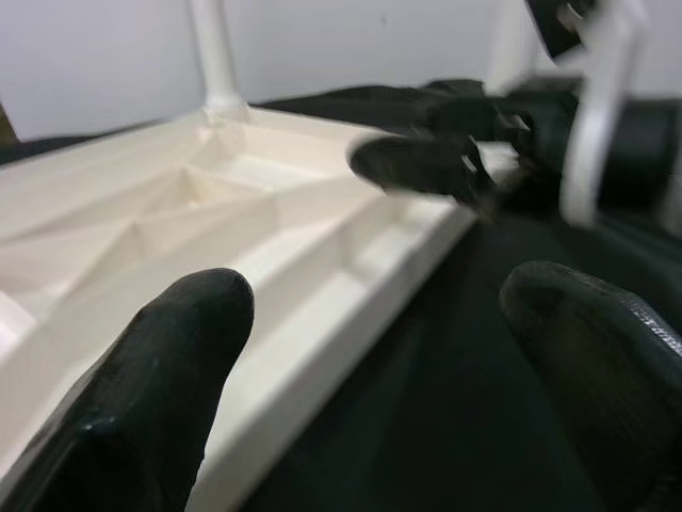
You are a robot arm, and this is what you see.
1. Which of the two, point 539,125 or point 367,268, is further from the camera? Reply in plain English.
Point 367,268 is the farther one.
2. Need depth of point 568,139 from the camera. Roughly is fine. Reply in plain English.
About 16 centimetres.
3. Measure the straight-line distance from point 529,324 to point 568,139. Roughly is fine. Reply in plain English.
Around 10 centimetres.
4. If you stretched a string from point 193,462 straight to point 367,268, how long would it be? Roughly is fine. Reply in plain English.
approx 17 centimetres
